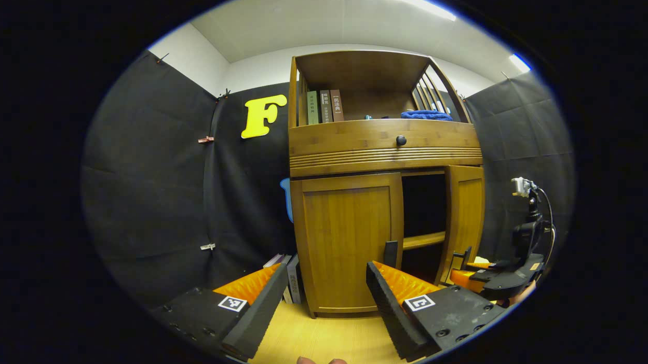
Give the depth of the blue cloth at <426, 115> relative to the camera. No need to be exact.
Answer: 44 cm.
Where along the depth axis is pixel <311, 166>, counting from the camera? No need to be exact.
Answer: 40 cm.
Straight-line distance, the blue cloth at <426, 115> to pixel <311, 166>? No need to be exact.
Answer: 43 cm.
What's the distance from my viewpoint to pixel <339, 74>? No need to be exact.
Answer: 63 cm.
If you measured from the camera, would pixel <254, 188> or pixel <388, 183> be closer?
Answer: Pixel <388, 183>.
